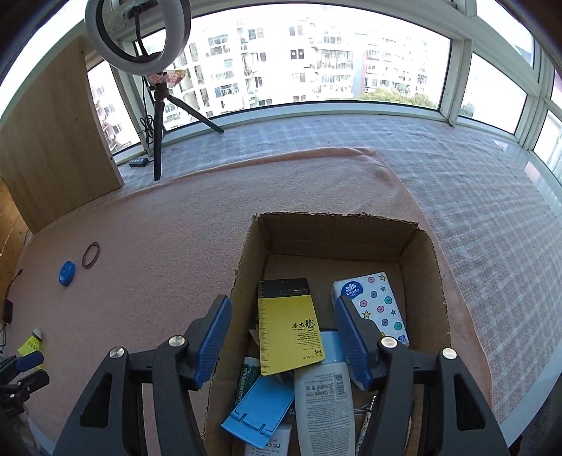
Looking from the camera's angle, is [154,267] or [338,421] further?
[154,267]

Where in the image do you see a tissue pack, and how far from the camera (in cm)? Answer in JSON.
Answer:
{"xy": [376, 302], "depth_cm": 17.0}

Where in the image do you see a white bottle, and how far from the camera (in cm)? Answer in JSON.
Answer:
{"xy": [323, 396], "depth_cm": 13.2}

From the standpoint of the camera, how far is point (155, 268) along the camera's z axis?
9.99 inches

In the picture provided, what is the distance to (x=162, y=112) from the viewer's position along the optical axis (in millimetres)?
321

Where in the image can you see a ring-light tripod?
(158, 116)

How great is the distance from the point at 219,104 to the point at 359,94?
375 mm

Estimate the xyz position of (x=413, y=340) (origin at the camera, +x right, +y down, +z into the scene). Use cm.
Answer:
(12.4, 9.2, 16.3)

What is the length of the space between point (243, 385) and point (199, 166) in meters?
0.370

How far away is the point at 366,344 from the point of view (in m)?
0.071

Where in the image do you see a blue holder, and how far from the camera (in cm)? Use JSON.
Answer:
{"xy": [258, 407], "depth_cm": 13.4}

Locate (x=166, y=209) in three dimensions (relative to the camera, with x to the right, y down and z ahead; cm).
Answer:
(-18.9, -5.6, 31.6)

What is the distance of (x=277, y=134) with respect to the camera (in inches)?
16.62

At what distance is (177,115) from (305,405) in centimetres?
62.1

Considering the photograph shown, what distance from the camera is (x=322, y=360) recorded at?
0.152 m

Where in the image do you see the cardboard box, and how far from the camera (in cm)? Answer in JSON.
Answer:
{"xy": [337, 228], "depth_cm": 20.3}

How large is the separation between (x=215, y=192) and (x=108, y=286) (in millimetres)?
227

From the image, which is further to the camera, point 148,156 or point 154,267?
point 148,156

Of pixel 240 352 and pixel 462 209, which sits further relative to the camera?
pixel 462 209

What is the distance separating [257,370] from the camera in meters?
0.163

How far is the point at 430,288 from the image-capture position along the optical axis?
156 millimetres

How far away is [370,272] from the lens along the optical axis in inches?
8.70
